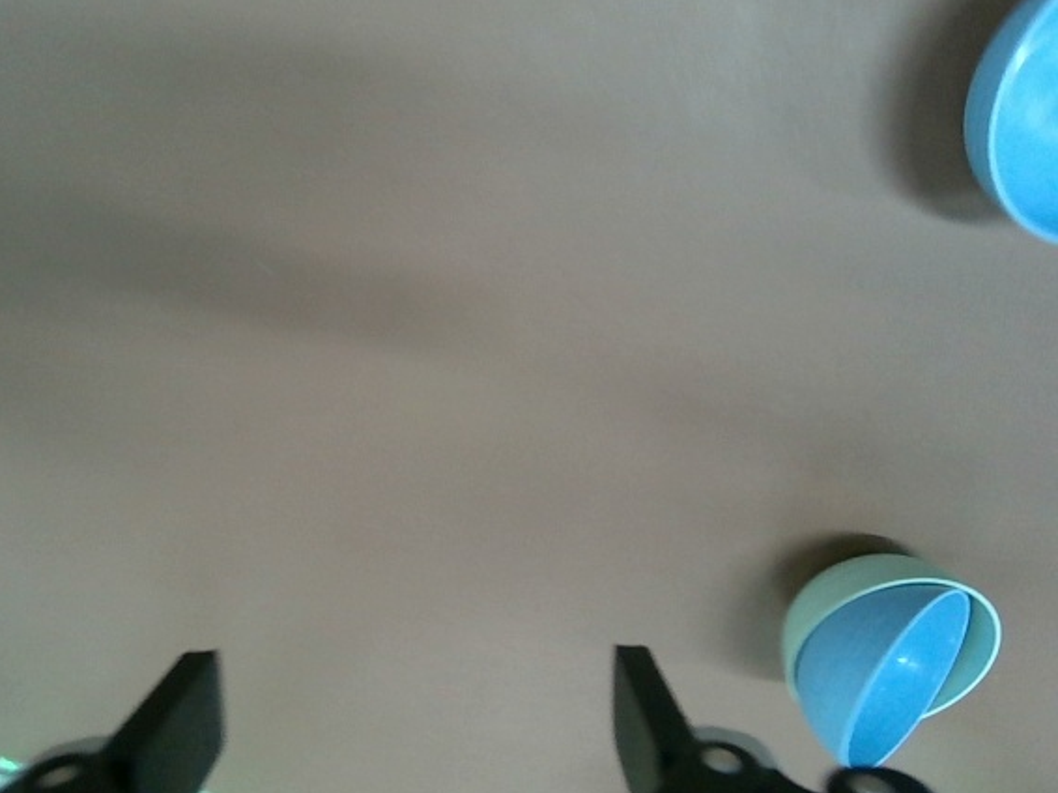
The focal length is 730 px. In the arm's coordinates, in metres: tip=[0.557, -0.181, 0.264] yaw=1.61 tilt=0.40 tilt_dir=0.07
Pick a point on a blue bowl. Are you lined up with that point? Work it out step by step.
Blue bowl: pixel (877, 661)
Where the gripper would land: (437, 281)
Offset right in the picture ≈ 0.249 m
Offset up in the picture ≈ -0.205 m
Picture right, in the arm's axes = (cos(yaw), sin(yaw)) = (cos(1.61), sin(1.61)) = (-0.039, 0.999)
Picture up, in the arm's axes = (-sin(yaw), cos(yaw)) = (-0.999, -0.039)
Move = offset right * picture right + offset up * picture up = 0.249 * (-0.039, 0.999) + (-0.205) * (-0.999, -0.039) = (0.195, 0.257) m
New position = tip + move = (0.557, -0.181) + (0.195, 0.257) = (0.752, 0.076) m
Length of the move = sqrt(0.195^2 + 0.257^2) = 0.323 m
Lined up (within 0.02 m)? 0.323 >= 0.02, so no
